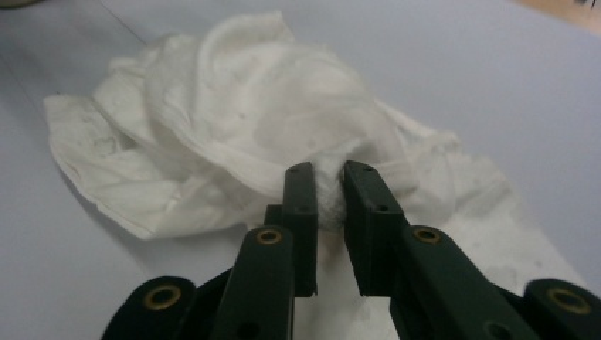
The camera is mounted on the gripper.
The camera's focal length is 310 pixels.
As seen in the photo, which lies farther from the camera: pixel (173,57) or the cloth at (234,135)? The more distant is pixel (173,57).
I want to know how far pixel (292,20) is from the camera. 27.8 centimetres, roughly.
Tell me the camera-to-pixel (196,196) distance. About 13.6 centimetres.
